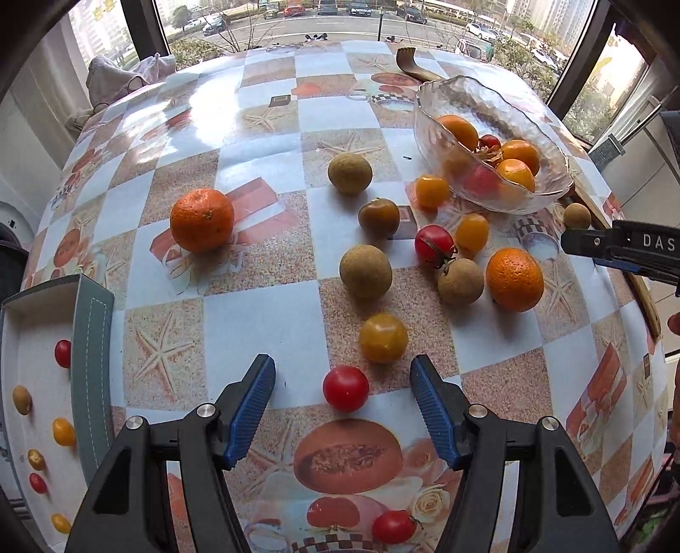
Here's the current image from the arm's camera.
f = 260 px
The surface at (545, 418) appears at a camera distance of 6.1 centimetres.
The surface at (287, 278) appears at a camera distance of 14.0 centimetres.
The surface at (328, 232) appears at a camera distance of 15.1 centimetres.
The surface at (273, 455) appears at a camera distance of 10.8 centimetres.
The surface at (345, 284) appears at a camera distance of 12.7 centimetres.
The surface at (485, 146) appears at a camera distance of 15.6 centimetres.
